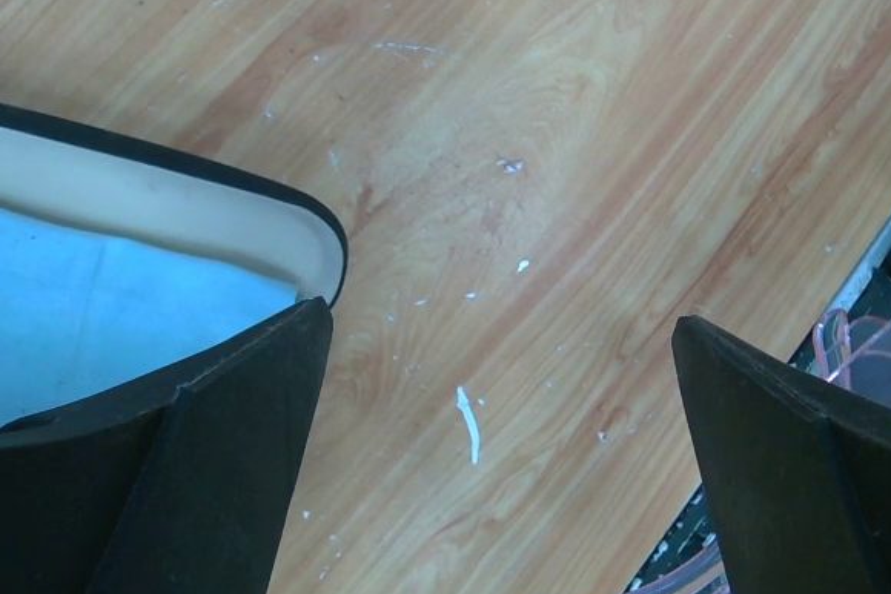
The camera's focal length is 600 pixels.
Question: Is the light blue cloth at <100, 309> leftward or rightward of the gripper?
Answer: Left

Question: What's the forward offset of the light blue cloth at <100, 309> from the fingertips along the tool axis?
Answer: 1.2 inches

